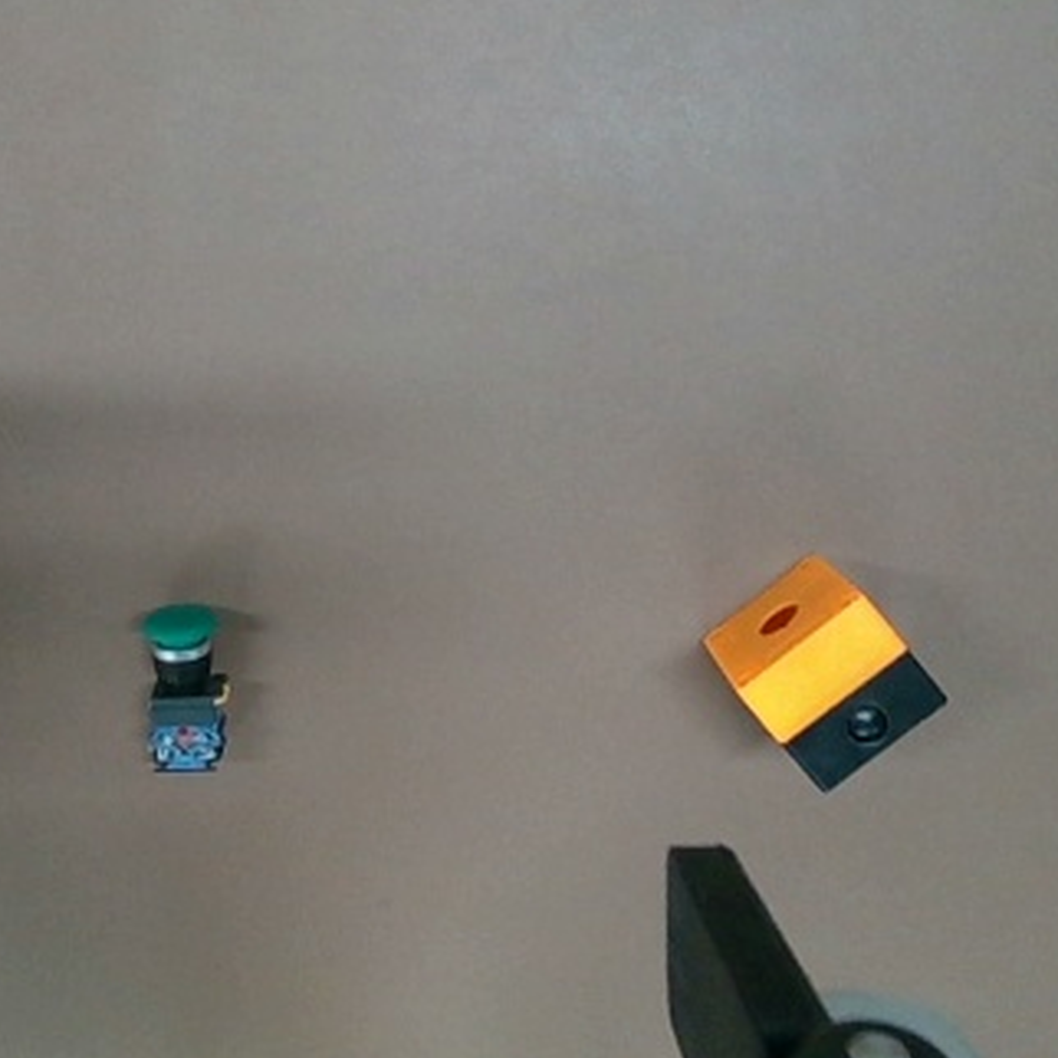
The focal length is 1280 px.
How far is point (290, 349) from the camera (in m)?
0.630
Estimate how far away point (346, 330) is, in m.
0.627
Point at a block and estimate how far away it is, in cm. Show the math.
Location: (809, 652)
Opposite edges: (764, 594), (883, 747)
Span in the image = √((883 − 764)² + (747 − 594)²) = 194 px
Real span ≈ 8.8 cm
Depth = focal length × real span ÷ span in the image = 1280 × 8.8 ÷ 194 = 58.1 cm
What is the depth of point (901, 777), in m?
0.655
